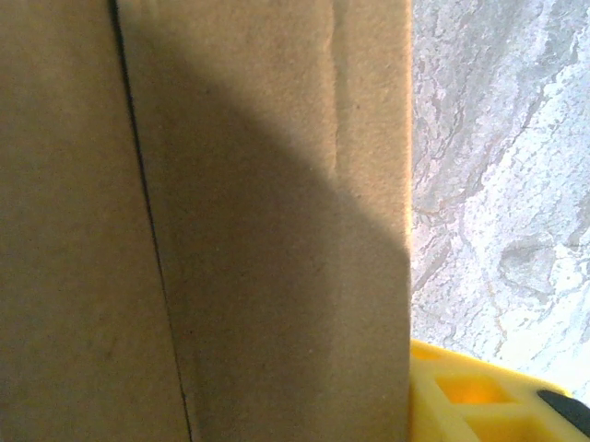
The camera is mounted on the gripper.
Query: Tell me: the point at (418, 416) or the point at (569, 167), which is nearer the camera?
Result: Should be the point at (418, 416).
Query: Let me know the depth of the point at (203, 359).
Result: About 64 mm from the camera.
Query: Could you estimate how far the point at (383, 34) is from the camera?
Result: Depth: 53 mm.
